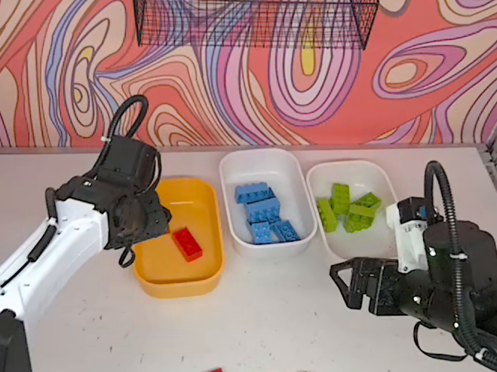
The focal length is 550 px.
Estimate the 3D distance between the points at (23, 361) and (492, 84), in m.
1.095
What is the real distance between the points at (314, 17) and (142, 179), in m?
0.539
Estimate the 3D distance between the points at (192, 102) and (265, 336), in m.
0.530
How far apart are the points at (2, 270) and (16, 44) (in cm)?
69.3
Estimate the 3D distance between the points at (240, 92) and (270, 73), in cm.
7.5
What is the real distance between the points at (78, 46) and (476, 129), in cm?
90.3
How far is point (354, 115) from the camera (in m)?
1.228
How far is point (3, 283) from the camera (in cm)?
51.3
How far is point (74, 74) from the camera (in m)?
1.143
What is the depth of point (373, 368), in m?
0.914
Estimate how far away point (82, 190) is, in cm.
64.8
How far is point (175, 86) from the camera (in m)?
1.170
